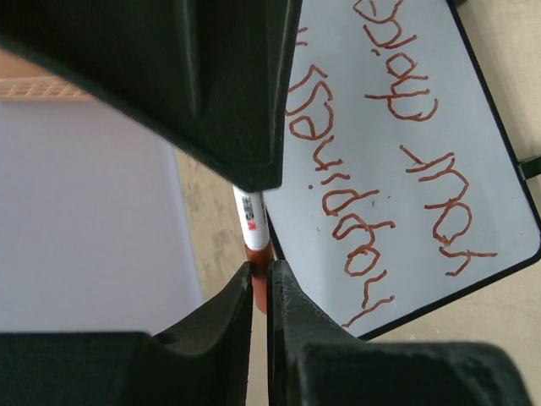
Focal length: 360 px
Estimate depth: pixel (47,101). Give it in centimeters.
56.2 cm.
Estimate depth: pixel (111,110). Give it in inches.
25.5 in.
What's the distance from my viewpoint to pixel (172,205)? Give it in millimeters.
727 mm.
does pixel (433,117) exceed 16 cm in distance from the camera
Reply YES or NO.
YES.
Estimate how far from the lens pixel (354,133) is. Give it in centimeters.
27.3 cm.
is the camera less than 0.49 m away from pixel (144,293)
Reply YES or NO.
NO.
